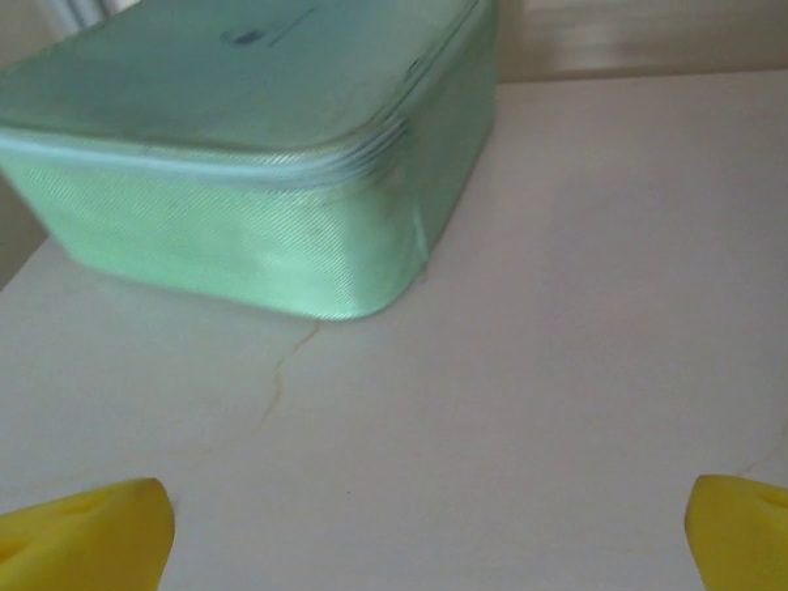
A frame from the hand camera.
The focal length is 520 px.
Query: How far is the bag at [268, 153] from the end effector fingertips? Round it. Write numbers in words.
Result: fifteen centimetres
